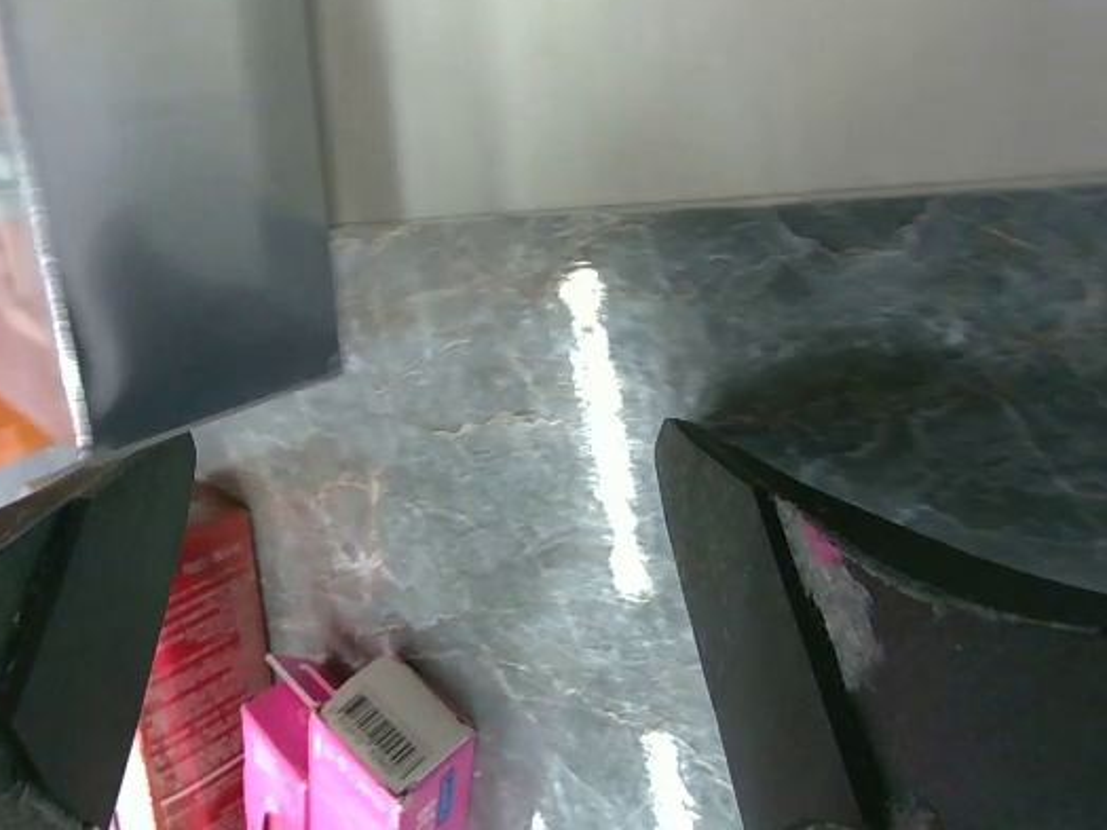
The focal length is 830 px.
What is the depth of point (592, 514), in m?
0.177
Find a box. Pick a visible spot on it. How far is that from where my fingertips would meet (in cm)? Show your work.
Where the fingertips would meet: pixel (424, 440), depth ≈ 14.9 cm
Box: pixel (393, 755), depth ≈ 22.0 cm
Forward = object depth - fingertip depth = 22.0 - 14.9 = 7.1 cm
Right of the fingertips ≈ -0.9 cm
Down from the fingertips ≈ 9.4 cm
Distance = √(forward² + right² + down²) = √(7.1² + (-0.9)² + 9.4²) = 11.8 cm
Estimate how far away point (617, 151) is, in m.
0.075
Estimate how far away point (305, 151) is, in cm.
10.6
